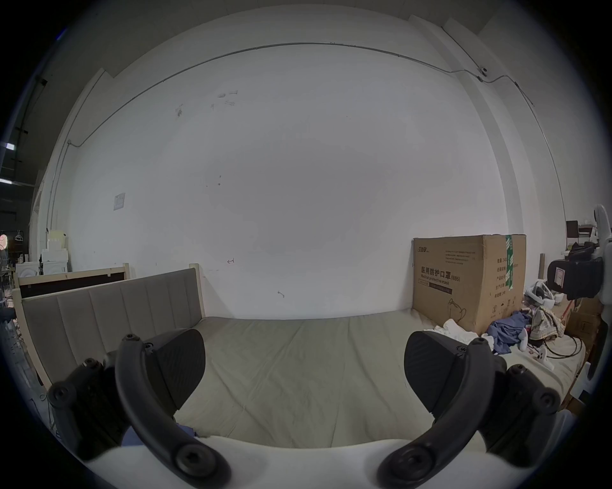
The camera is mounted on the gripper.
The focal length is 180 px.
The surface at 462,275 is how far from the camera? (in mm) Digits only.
649
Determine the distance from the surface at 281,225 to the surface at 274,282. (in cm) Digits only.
37
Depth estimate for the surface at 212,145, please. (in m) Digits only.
1.15
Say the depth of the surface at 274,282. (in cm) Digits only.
115
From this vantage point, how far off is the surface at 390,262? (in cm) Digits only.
114
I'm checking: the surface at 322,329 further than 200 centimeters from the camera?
No
